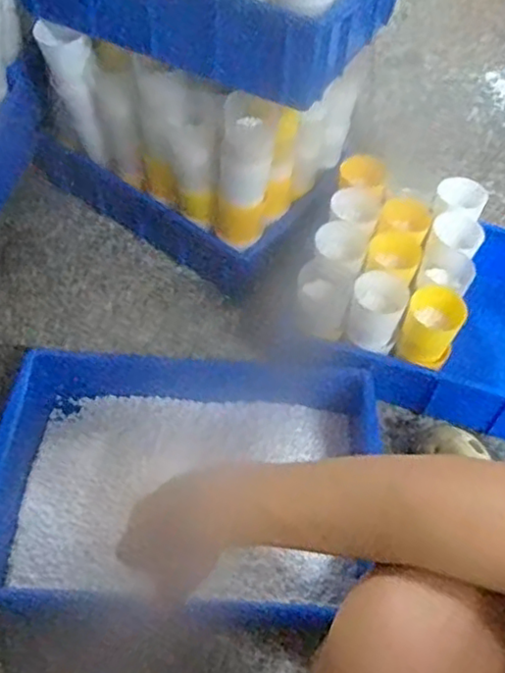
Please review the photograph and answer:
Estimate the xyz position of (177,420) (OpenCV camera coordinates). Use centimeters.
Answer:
(-8.9, 10.0, 78.2)

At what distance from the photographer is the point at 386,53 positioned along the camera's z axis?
1289 mm

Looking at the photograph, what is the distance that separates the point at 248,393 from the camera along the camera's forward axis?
805 mm

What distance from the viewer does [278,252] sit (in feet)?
3.004

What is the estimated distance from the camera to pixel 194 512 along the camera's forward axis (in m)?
0.371

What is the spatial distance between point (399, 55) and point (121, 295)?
0.796 metres

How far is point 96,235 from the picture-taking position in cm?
96.9

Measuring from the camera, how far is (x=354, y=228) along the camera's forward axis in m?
0.788

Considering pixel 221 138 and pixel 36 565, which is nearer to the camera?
pixel 36 565

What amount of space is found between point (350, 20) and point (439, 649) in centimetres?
60.9

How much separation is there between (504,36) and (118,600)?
50.83 inches

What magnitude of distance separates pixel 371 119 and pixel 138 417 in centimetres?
68.5

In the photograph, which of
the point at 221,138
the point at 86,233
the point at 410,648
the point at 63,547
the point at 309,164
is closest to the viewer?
the point at 410,648

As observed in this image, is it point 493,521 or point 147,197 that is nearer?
point 493,521

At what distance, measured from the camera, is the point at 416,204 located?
82.3 cm

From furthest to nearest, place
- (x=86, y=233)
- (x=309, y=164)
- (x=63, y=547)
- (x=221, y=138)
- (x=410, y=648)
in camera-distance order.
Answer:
(x=86, y=233), (x=309, y=164), (x=221, y=138), (x=63, y=547), (x=410, y=648)

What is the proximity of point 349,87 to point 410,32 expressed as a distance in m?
0.629

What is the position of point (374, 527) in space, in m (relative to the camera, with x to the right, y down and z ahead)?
(0.058, 0.091, 0.314)

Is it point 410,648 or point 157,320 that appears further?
point 157,320

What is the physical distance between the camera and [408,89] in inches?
47.51

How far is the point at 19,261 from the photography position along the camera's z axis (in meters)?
0.946

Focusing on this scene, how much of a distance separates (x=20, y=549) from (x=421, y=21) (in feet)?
4.191

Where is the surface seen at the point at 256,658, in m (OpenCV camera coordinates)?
(0.004, 0.324, 0.665)
